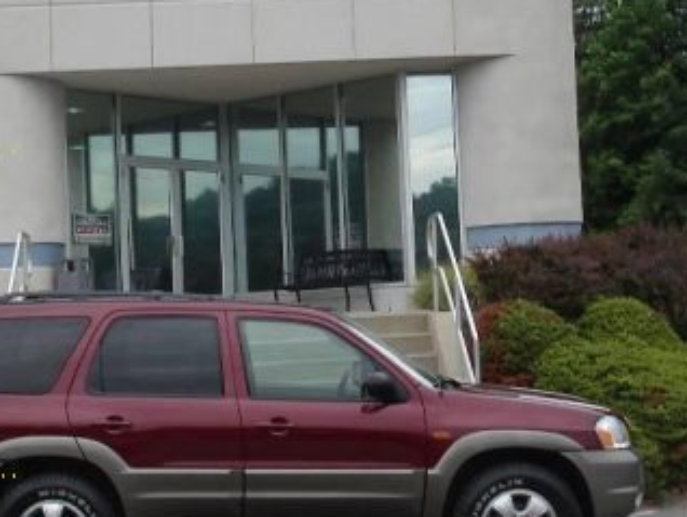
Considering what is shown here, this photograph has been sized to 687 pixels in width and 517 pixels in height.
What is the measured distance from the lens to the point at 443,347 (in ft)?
50.8

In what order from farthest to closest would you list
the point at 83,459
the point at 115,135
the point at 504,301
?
the point at 115,135, the point at 504,301, the point at 83,459

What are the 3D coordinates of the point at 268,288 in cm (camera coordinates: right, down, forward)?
(-109, 44, 2180)

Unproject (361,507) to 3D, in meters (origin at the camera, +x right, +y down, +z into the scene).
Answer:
(0.11, 1.48, 8.88)

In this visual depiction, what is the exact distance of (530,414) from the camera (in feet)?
29.6

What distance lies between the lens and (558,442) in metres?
8.99

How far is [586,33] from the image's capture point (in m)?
38.3

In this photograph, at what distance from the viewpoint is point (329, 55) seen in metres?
19.3

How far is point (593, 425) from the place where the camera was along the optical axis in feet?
29.9

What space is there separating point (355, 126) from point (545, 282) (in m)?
6.64

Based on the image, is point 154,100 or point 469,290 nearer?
point 469,290

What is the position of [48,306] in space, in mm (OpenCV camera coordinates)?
(-1823, 295, 9113)

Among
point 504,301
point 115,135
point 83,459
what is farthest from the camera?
point 115,135

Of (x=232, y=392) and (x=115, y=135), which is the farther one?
(x=115, y=135)

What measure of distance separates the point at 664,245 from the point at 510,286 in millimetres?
2113

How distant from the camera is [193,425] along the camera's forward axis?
884 cm

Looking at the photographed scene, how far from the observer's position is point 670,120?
2948 cm

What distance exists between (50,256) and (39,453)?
10.7 m

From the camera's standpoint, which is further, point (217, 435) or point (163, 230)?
point (163, 230)

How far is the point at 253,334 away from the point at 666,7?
2503cm

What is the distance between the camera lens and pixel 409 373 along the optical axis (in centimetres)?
916

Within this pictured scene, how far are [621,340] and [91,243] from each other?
8.78 metres

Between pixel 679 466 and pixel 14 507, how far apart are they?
6.14 meters
